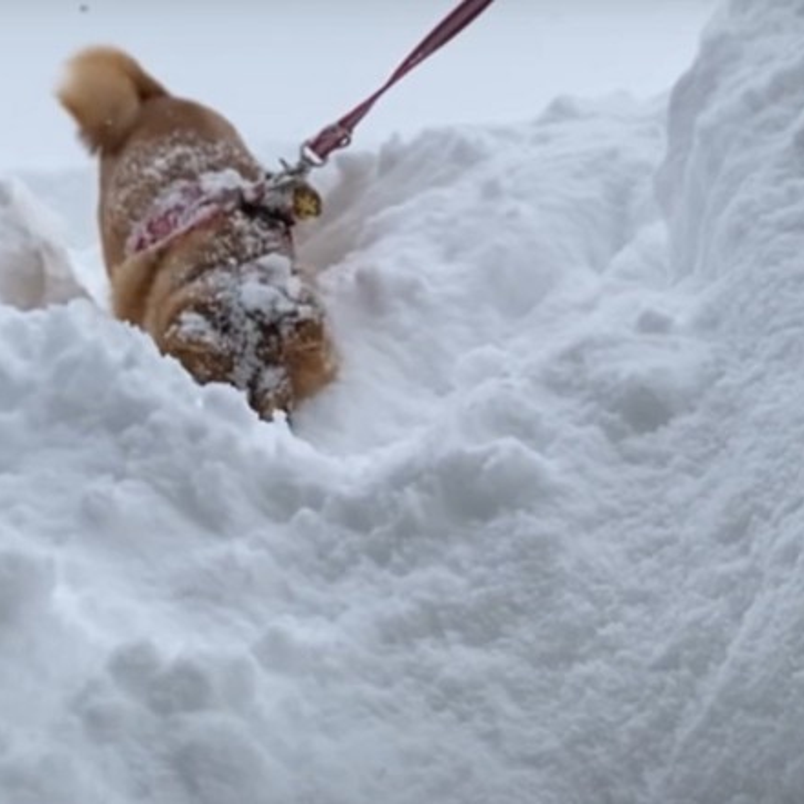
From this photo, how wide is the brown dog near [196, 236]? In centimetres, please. 21.5 cm
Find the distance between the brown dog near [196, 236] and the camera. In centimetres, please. 283.5 cm
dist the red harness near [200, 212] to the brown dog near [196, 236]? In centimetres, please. 3.7 cm
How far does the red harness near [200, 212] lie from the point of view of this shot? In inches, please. 112.5 in
